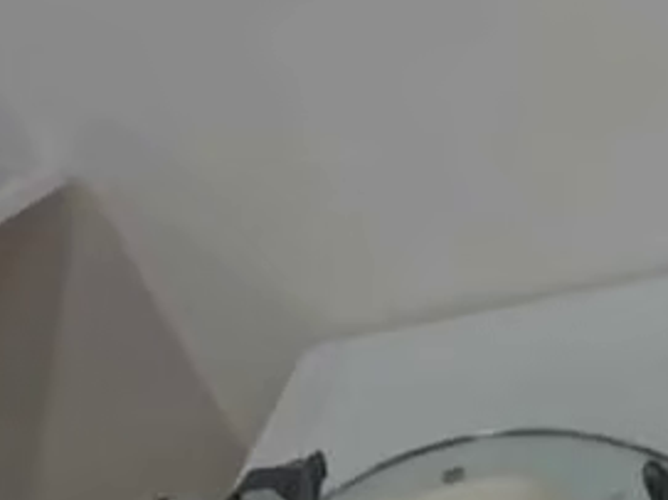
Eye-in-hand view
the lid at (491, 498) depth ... 13.7 inches.
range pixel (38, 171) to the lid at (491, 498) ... 21.7 inches.
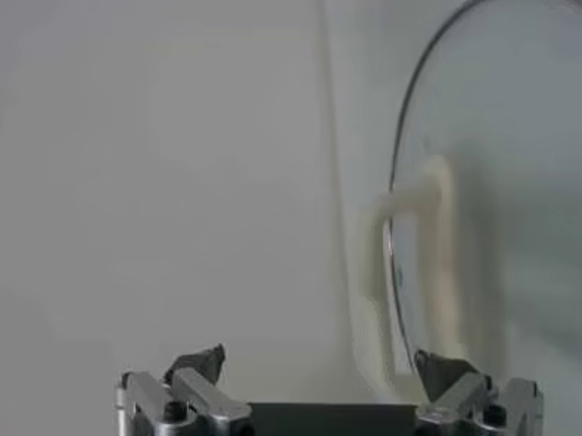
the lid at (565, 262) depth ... 7.7 inches.
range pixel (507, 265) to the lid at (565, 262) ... 1.6 inches.
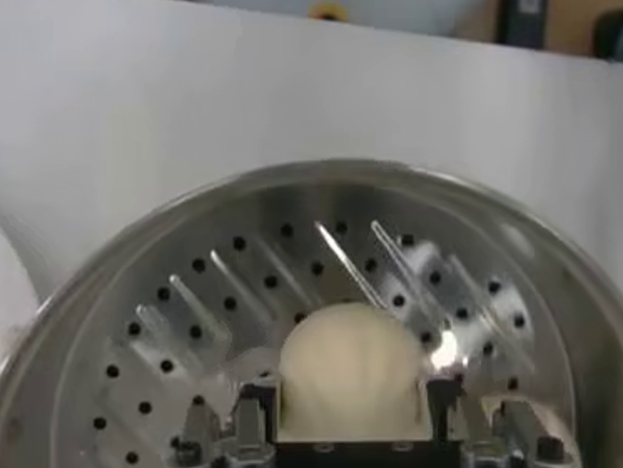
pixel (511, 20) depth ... 44.0 inches.
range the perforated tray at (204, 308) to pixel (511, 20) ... 41.8 inches.
